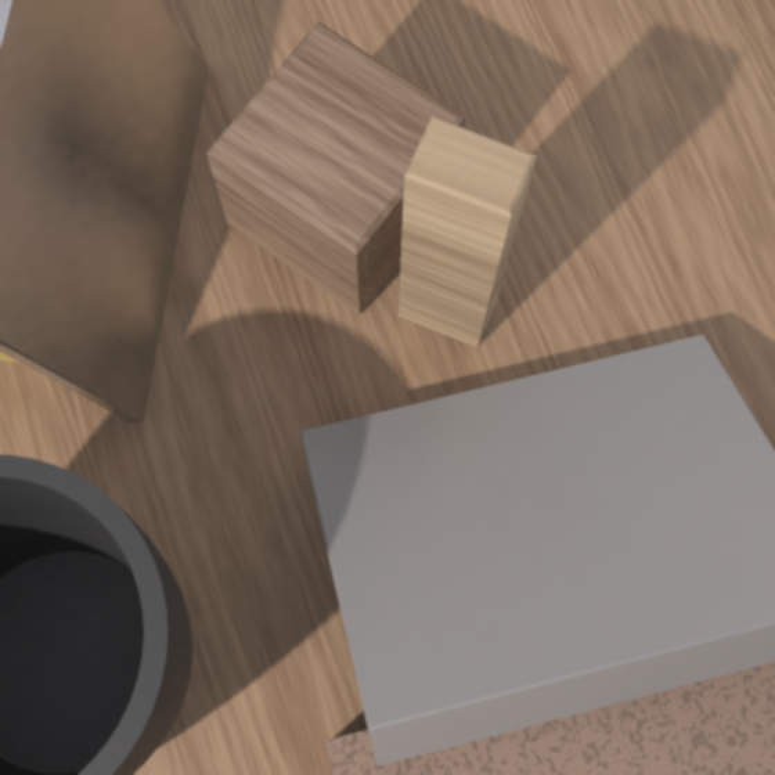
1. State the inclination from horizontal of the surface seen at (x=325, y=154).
Around 0°.
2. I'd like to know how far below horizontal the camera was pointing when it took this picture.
Around 74°.
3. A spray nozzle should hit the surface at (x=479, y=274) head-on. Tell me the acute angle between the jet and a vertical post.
Around 90°.
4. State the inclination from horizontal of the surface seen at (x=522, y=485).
Around 28°.
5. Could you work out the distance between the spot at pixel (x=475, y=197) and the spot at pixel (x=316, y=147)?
Around 2.3 inches.
